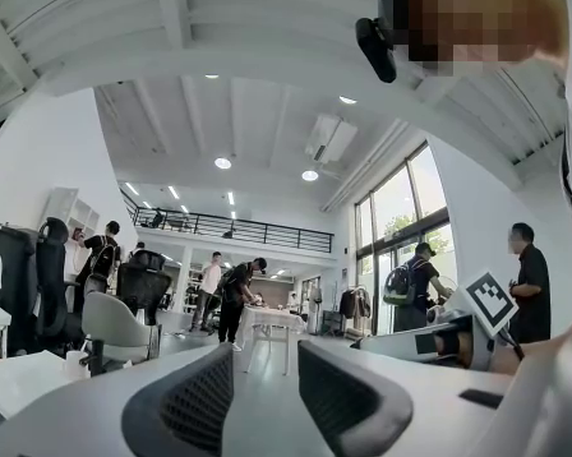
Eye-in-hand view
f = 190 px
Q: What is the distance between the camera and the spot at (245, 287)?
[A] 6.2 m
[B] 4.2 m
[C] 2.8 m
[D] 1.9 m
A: [C]
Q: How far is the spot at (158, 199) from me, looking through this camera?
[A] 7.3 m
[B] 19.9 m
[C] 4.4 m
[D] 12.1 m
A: [A]
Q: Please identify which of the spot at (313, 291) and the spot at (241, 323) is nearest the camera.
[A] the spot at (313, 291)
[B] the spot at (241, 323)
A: [B]
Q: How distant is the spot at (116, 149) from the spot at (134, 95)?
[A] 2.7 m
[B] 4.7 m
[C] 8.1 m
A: [A]
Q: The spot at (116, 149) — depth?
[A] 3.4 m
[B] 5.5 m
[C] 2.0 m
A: [B]
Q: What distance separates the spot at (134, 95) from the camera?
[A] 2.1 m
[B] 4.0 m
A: [B]
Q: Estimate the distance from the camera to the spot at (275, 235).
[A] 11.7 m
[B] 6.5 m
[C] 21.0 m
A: [B]
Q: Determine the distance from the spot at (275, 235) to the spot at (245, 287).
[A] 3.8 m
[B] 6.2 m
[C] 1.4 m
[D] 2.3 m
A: [A]
